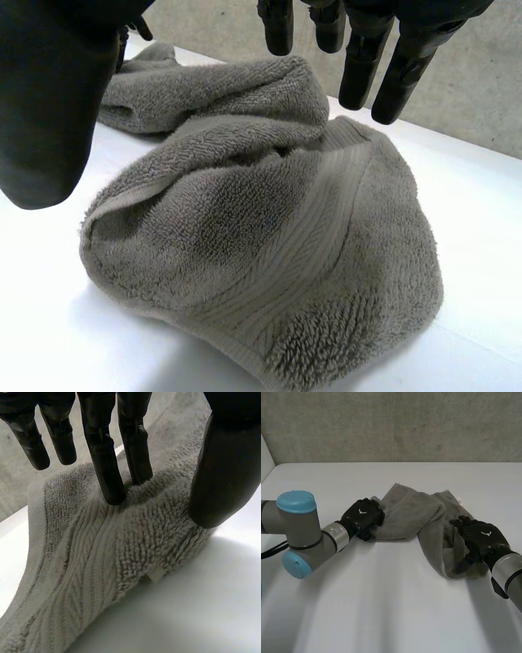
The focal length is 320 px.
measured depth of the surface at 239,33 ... 727 mm
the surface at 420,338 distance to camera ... 230 mm
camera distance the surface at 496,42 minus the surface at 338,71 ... -130 mm
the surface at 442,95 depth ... 595 mm
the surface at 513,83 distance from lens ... 543 mm
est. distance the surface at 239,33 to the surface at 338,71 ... 245 mm
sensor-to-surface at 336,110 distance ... 610 mm
